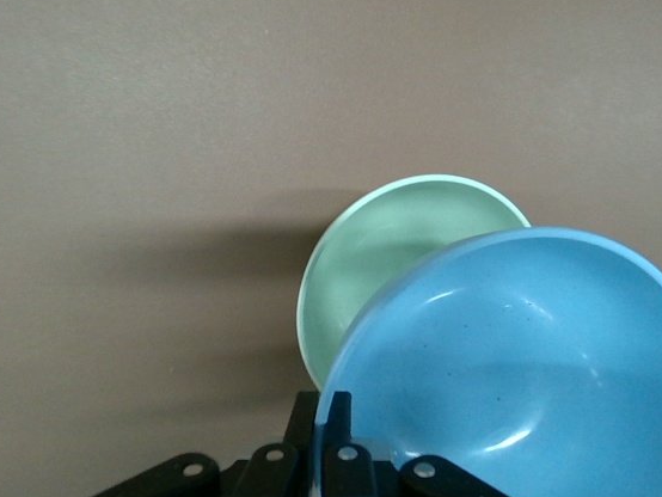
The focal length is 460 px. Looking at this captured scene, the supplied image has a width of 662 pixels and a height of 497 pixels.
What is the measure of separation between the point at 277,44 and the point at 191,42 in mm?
43

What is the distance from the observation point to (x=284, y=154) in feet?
0.823

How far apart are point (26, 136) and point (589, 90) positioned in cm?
31.3

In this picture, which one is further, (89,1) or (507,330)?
(89,1)

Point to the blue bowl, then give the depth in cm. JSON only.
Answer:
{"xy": [527, 372], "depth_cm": 16.6}

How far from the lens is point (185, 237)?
248 millimetres

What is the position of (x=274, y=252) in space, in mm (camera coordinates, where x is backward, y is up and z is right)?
(-259, -2, -31)

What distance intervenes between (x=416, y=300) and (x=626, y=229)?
227 mm

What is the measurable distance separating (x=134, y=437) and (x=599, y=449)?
0.761 feet

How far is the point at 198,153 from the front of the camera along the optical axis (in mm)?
242

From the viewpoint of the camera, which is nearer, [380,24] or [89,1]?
[89,1]

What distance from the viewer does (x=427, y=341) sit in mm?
162

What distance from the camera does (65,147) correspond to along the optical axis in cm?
22.9

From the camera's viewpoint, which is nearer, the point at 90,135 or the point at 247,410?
the point at 90,135

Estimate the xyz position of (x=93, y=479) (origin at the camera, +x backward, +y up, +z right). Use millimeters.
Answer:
(-262, -128, -132)

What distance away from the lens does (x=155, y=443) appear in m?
0.266

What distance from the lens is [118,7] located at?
22.2cm

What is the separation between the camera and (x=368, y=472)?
0.360ft

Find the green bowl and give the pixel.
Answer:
(408, 252)
